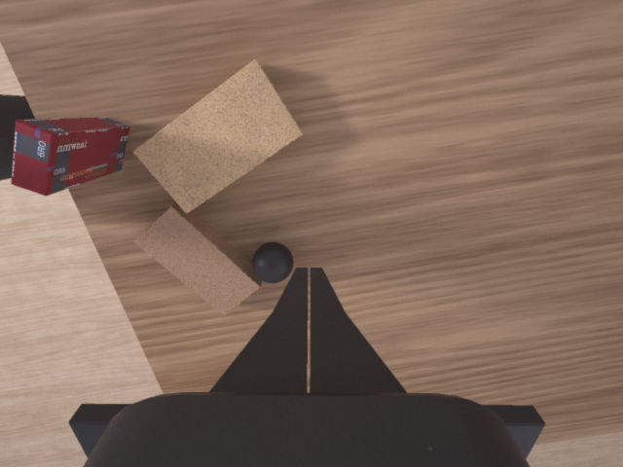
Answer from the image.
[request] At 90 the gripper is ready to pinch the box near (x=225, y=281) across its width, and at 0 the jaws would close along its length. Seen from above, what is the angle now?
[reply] 49 degrees
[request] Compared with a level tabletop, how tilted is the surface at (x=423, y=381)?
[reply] 0 degrees
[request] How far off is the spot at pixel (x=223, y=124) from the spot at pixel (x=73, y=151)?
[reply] 0.107 meters
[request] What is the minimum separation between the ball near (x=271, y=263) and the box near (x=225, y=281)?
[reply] 0.006 meters
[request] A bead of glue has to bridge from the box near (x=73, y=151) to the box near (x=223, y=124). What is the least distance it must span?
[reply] 0.018 meters
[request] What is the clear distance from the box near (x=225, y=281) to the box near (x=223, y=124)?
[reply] 0.006 meters
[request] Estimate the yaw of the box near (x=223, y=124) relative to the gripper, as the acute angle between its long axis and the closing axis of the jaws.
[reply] 33 degrees
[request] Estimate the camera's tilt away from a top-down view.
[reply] 22 degrees
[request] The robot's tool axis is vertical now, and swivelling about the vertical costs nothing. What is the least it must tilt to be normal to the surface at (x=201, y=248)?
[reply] 0 degrees
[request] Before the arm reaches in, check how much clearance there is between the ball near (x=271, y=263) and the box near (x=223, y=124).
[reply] 0.068 meters
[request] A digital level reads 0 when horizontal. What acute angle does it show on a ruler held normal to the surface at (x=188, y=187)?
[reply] 90 degrees
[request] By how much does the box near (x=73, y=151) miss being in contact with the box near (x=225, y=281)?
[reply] 0.055 meters
